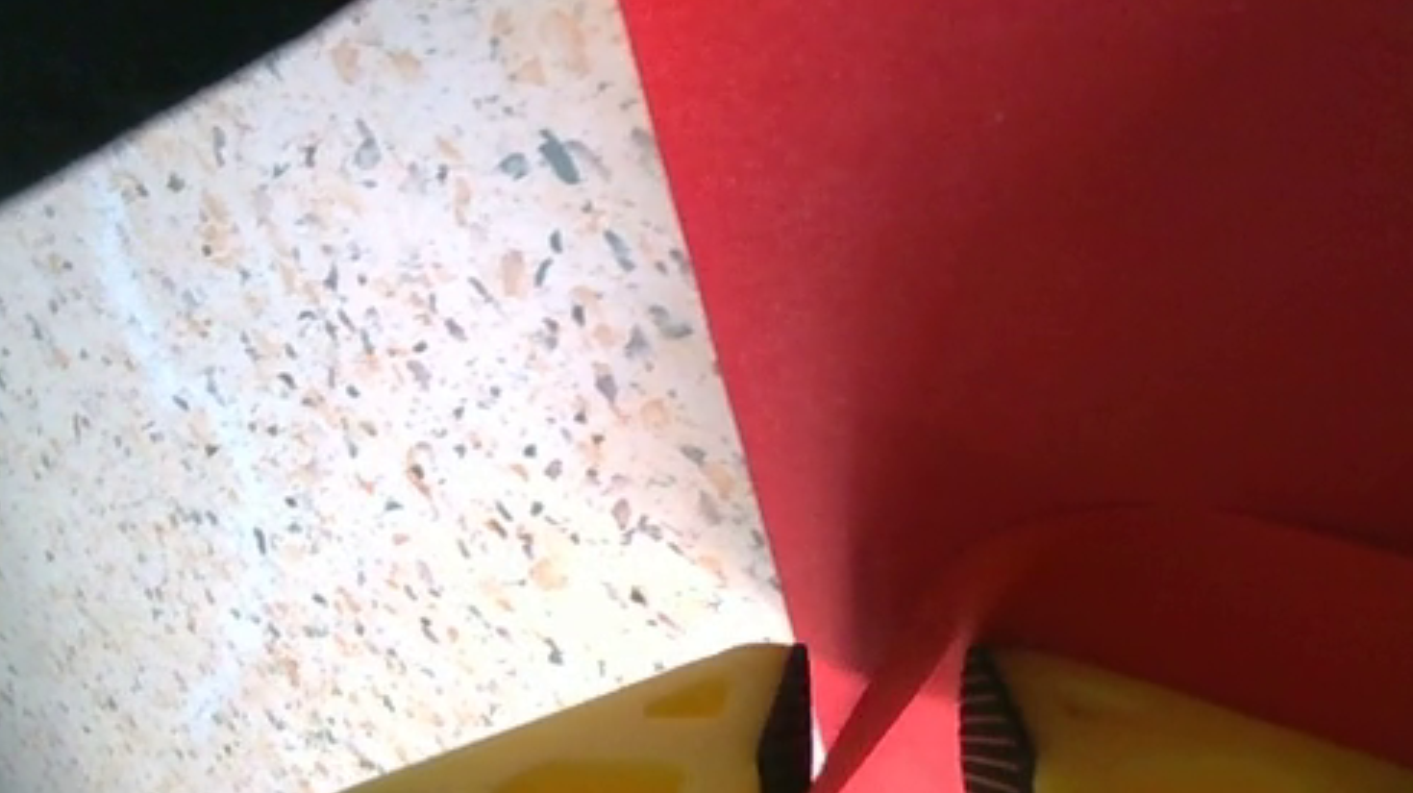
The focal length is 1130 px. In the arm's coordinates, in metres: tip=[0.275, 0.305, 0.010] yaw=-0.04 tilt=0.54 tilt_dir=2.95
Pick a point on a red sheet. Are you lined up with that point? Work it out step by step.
Red sheet: pixel (1215, 10)
Where the gripper would land: (894, 699)
Error right in the image ≈ 0.021 m
Error up in the image ≈ 0.058 m
Image right, in the arm's axes = (cos(yaw), sin(yaw)) = (cos(-0.04), sin(-0.04)) = (0.999, -0.040)
Image up, in the arm's axes = (-sin(yaw), cos(yaw)) = (0.040, 0.999)
Move = error right × image right + error up × image up = 0.021 × (0.999, -0.040) + 0.058 × (0.040, 0.999) = (0.023, 0.057) m
Goal = tip + move = (0.275, 0.305) + (0.023, 0.057) = (0.298, 0.362) m
Length of the move = √(0.023² + 0.057²) = 0.061 m
Lined up (within 0.02 m)? 0.061 ≥ 0.02, so no
